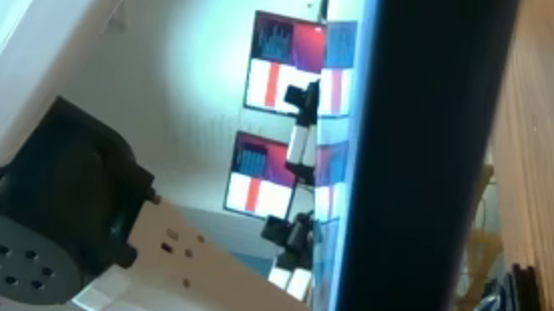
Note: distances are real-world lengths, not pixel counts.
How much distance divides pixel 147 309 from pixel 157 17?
378.0 centimetres

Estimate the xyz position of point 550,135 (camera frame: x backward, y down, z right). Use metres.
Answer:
(-0.576, -0.019, 0.253)

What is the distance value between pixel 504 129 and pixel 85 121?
497 millimetres

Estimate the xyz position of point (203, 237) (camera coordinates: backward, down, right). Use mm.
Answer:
(-403, 50, -43)

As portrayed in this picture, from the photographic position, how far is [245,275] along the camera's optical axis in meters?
0.406

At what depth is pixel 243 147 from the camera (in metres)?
3.849

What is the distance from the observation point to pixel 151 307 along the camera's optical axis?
15.02 inches

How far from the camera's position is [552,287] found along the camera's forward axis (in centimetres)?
50.5

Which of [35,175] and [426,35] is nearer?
[426,35]

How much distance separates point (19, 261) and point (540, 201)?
42.9 centimetres

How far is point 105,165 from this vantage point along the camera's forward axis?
37.0 centimetres

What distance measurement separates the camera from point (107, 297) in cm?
37.5

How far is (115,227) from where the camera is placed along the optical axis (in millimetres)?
363

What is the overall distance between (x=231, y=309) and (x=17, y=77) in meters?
0.179

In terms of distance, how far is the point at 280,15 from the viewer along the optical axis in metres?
3.460

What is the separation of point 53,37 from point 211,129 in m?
4.033

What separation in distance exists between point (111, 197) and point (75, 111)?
5.2 centimetres

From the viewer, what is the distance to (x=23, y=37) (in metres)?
0.278

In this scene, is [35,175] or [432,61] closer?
[432,61]

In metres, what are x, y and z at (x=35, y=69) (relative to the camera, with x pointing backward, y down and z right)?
(-0.286, -0.036, -0.101)

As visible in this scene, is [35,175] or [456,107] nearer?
[456,107]
